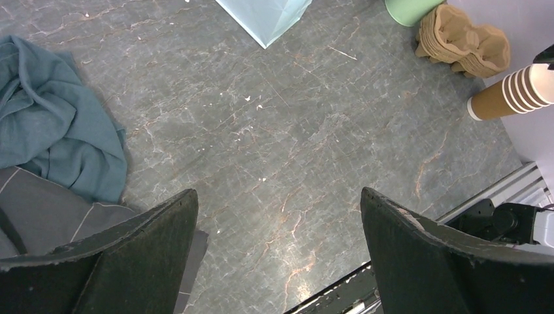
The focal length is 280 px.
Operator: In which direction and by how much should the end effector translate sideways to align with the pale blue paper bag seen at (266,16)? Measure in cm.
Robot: Left by 2.0 cm
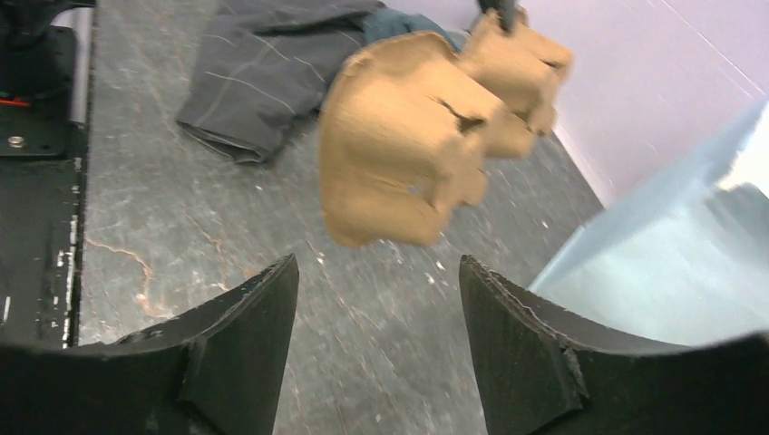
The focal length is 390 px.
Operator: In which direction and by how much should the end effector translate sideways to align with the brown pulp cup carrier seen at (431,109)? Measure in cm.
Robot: Right by 2.2 cm
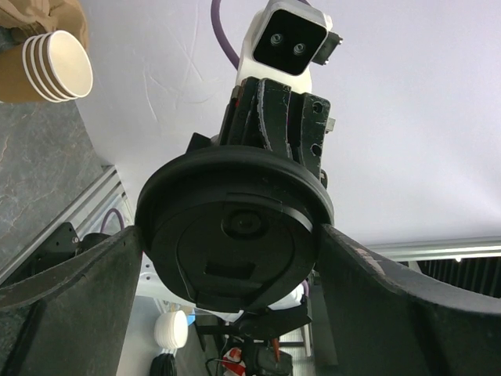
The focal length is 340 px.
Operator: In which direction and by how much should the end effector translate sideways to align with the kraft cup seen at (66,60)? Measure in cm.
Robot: Left by 21.7 cm
